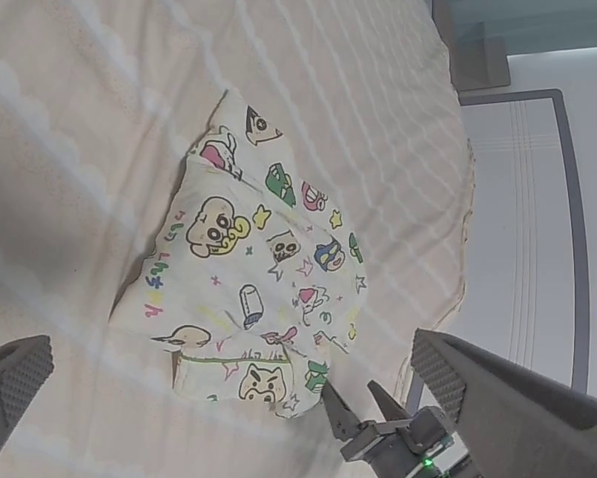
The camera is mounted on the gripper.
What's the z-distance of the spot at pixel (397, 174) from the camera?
roughly 76.0cm

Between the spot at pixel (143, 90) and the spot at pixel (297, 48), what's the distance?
roughly 24.6cm

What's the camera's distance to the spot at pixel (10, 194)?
roughly 17.4cm

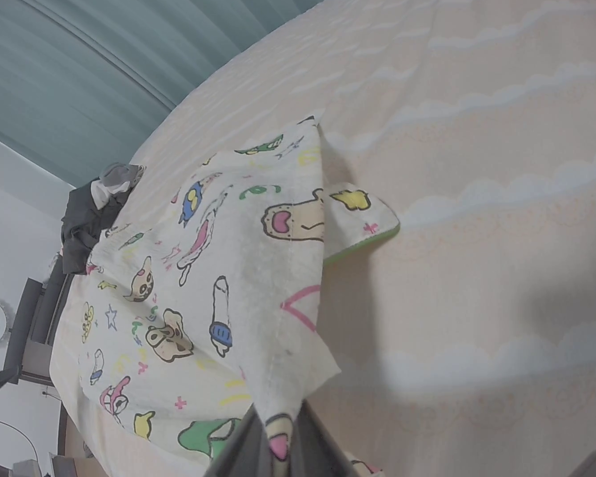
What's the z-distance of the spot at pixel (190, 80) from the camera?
roughly 125.9cm

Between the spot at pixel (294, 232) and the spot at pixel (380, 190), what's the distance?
roughly 6.6cm

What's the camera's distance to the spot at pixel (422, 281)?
roughly 9.8cm

